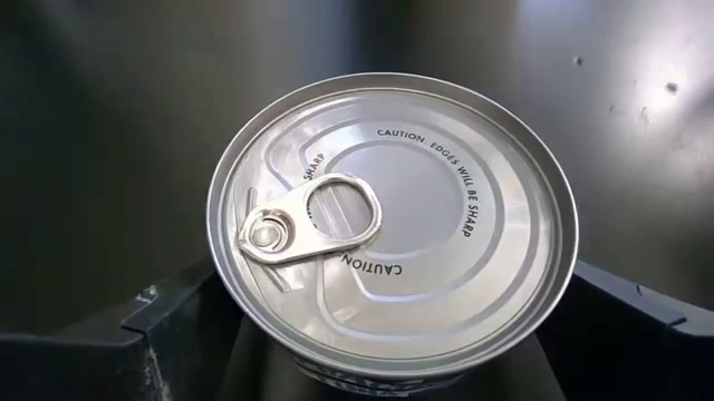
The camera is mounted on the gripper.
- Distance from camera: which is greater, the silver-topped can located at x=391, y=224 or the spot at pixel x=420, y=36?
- The spot at pixel x=420, y=36 is deeper.
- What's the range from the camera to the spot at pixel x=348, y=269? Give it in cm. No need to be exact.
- Somewhere near 8 cm.
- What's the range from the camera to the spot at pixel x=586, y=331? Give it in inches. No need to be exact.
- The depth is 3 in.
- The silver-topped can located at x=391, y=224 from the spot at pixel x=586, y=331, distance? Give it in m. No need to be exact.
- roughly 0.05 m
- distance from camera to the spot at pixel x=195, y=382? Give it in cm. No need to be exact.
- That's 7 cm.
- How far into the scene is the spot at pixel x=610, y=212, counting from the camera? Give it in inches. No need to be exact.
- Maybe 6 in.
